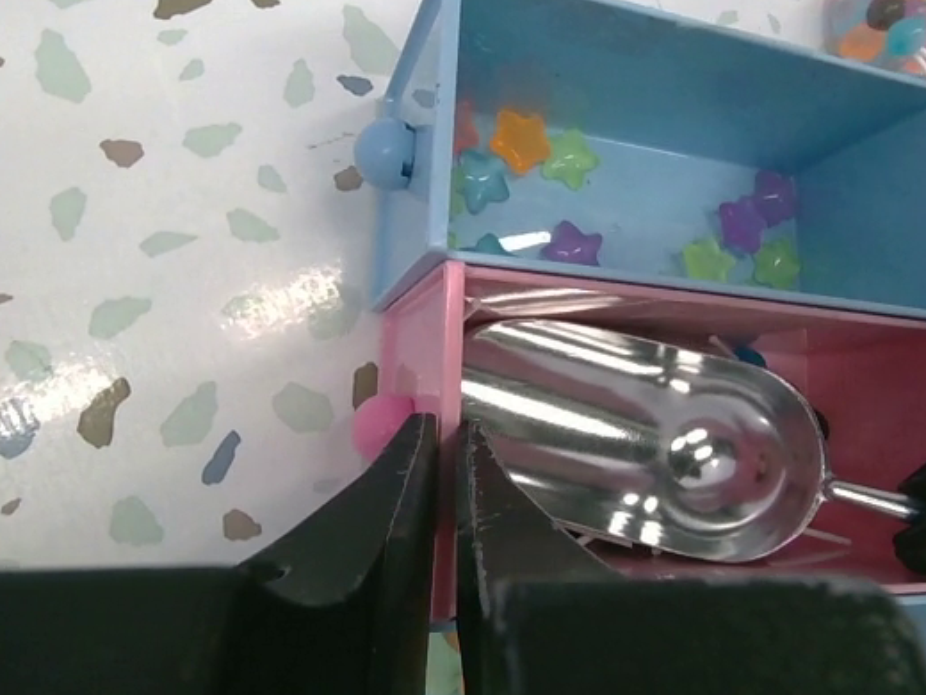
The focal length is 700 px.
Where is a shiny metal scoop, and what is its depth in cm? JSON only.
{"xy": [643, 441], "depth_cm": 19.5}
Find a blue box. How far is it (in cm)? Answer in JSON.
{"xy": [682, 106], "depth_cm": 22.7}
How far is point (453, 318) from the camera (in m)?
0.147
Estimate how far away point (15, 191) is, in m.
0.190
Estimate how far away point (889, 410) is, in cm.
22.4
